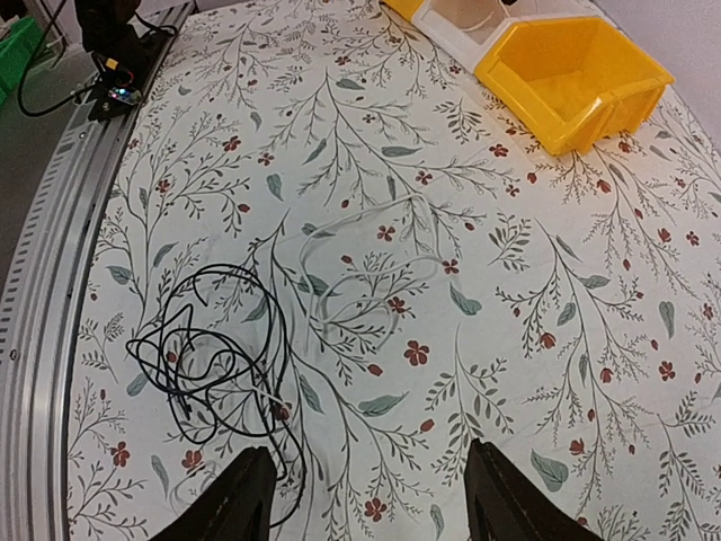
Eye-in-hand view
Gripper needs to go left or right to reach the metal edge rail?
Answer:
left
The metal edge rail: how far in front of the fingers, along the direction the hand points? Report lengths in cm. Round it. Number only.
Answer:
17
